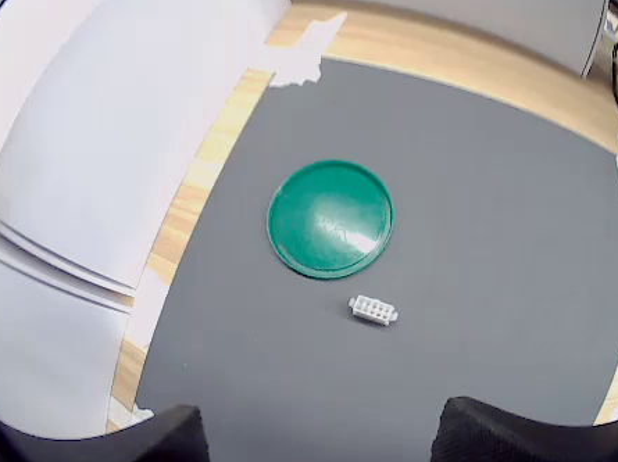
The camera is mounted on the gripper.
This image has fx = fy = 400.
1. How wide do my fingers need to spread to hold the green lid?
Just about 3.5 inches.
2. Compare the green lid with the white terminal: which one is closer to the camera?
Closer: the white terminal
3. How far would I have to move to get from the white terminal at pixel x=372, y=311 to the green lid at pixel x=332, y=218 in a straight line?
That's roughly 2.9 inches.
